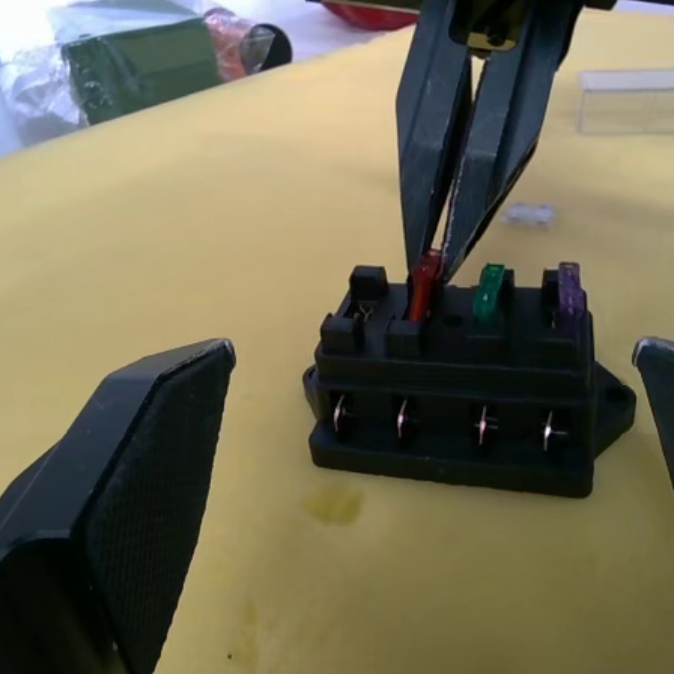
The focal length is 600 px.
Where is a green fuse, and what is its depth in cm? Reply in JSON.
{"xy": [491, 279], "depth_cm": 14.1}
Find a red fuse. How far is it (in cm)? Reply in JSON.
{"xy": [428, 271], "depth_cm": 14.4}
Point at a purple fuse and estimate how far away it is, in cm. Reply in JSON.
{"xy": [570, 306], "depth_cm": 13.5}
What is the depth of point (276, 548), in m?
0.126
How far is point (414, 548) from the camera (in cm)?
12.4
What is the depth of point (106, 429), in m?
0.067
